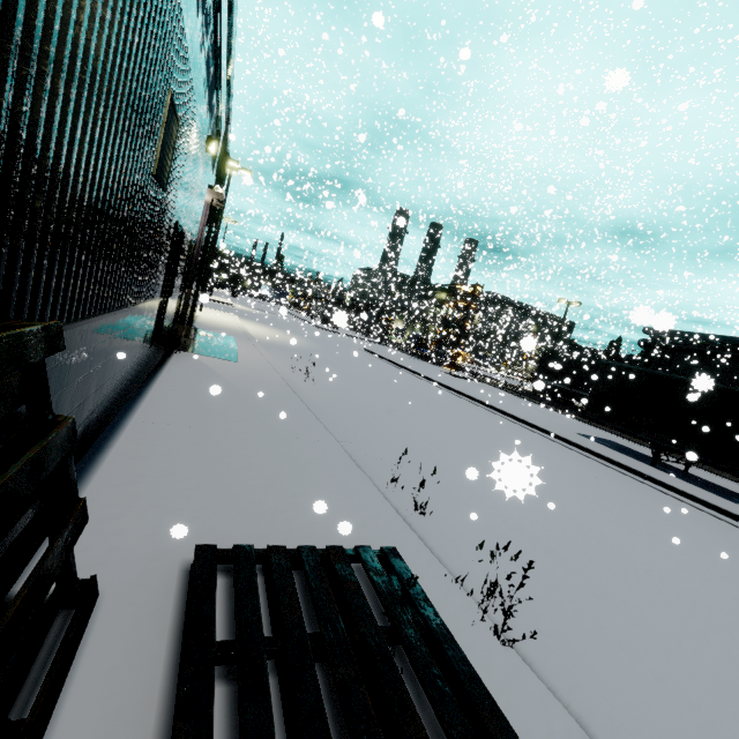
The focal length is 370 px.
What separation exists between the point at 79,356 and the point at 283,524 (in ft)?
8.52

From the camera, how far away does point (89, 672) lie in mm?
2152

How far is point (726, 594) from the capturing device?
19.9 feet

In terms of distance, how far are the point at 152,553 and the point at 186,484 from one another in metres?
1.22

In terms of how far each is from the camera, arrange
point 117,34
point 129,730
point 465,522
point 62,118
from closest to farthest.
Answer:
1. point 129,730
2. point 62,118
3. point 117,34
4. point 465,522

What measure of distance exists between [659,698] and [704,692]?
28.0 inches

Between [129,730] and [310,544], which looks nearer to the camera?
[129,730]

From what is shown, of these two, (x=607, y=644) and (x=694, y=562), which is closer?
(x=607, y=644)

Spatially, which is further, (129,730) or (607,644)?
(607,644)

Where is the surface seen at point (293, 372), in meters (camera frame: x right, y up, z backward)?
(-2.77, -0.11, -13.55)

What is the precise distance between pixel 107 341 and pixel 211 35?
23.3ft

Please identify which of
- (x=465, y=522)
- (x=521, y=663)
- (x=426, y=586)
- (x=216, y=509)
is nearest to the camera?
(x=521, y=663)

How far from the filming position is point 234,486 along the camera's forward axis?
455 centimetres

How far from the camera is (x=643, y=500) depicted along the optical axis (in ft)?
33.6

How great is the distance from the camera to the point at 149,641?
2420mm

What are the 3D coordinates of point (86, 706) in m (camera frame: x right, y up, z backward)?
(-1.53, -1.81, -1.99)

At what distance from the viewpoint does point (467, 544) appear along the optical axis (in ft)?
17.3

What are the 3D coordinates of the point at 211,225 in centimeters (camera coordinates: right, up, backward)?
(-682, 622, -1600)

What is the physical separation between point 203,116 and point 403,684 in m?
9.67

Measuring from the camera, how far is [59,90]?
207cm

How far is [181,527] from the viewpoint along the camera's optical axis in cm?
298

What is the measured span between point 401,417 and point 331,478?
664 cm

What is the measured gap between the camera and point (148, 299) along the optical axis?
610 centimetres
